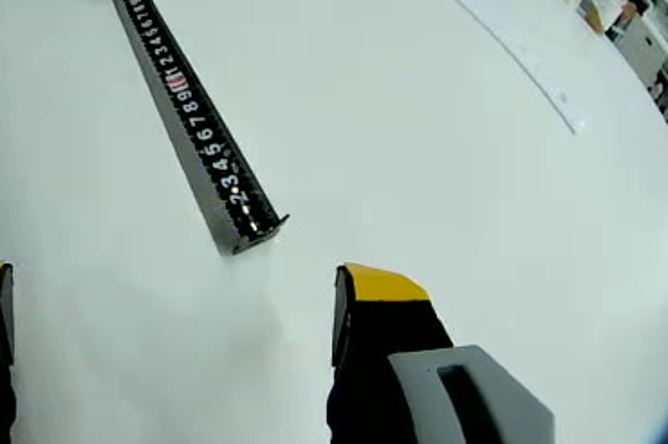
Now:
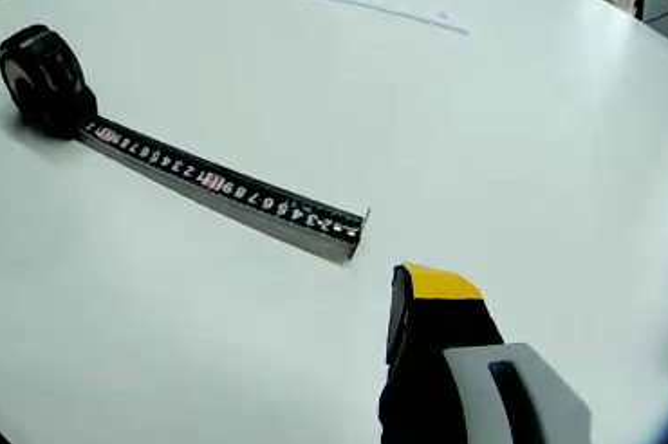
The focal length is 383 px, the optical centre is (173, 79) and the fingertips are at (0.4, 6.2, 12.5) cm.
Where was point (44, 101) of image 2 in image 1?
out of view
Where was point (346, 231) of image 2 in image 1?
[251, 220]
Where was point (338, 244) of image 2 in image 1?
[229, 227]
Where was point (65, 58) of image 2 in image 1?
out of view
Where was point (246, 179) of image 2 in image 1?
[205, 98]
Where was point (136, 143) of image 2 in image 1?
[146, 13]
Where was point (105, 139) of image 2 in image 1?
out of view
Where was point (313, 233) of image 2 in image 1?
[216, 197]
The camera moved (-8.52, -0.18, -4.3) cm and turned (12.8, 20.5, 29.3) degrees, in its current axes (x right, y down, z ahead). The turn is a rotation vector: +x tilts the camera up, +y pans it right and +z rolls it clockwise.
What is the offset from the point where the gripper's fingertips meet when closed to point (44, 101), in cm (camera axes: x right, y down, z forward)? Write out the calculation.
Same point in image 1: out of view, so can't triangulate
Depth ≈ 30.3 cm
Right of the camera ≈ -10.7 cm
Down from the camera ≈ 1.9 cm
From the fingertips = (right, down, depth) − fingertips = (-10.7, 1.9, 30.3) − (0.4, 6.2, 12.5) = (-11.1, -4.3, 17.8) cm
Between the fingers? no
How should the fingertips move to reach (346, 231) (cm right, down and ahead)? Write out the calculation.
Same point in image 1: (251, 220)
Lens distortion: too large to triangulate
Depth ≈ 19.6 cm
Right of the camera ≈ 10.2 cm
Down from the camera ≈ 8.9 cm
From the fingertips = (right, down, depth) − fingertips = (10.2, 8.9, 19.6) − (0.4, 6.2, 12.5) = (9.8, 2.7, 7.1) cm
Between the fingers? no
